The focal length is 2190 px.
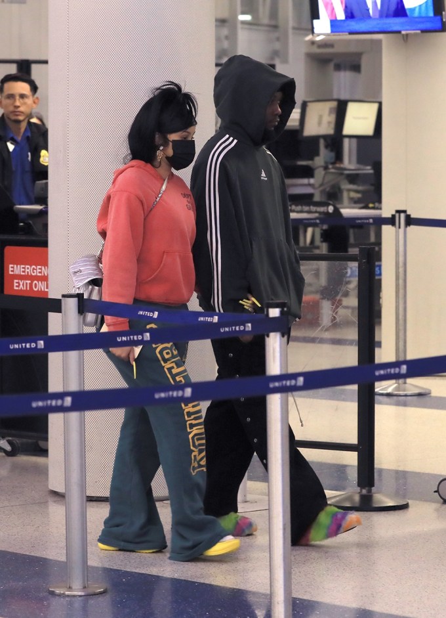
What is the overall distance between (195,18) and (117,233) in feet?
6.88

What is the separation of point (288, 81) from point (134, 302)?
0.93 m

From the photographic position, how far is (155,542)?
7461 mm

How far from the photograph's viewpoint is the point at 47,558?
7411 mm

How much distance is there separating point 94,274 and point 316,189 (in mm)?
21622

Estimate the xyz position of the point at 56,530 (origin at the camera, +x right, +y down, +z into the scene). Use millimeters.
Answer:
(-616, 815, 8095)

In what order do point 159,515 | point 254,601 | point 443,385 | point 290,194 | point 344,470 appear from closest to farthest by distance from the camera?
1. point 254,601
2. point 159,515
3. point 344,470
4. point 443,385
5. point 290,194

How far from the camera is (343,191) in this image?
2895cm

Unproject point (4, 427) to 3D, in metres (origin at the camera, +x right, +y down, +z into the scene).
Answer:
(-1.07, 0.58, 10.78)

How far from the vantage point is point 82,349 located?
19.2ft

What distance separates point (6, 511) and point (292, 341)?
276cm

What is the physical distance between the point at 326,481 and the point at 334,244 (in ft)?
43.2

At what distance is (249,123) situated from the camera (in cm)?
727

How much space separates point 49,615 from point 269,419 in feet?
3.74

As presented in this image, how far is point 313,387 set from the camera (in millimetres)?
5261

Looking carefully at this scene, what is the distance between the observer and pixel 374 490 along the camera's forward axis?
8995 millimetres

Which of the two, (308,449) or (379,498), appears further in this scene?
(308,449)

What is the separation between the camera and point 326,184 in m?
28.6

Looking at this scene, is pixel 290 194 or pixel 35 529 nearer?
pixel 35 529

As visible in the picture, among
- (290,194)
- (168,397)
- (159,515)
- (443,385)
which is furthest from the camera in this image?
(290,194)

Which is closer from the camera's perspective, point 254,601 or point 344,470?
point 254,601

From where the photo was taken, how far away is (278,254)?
736 centimetres

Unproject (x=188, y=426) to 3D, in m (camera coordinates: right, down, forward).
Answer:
(-0.11, 0.38, 7.04)
